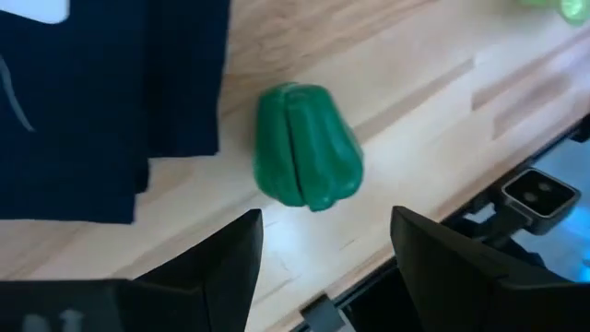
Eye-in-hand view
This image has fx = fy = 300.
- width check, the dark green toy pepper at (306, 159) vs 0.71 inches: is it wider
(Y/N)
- Y.
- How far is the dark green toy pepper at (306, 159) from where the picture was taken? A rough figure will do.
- 5 inches.
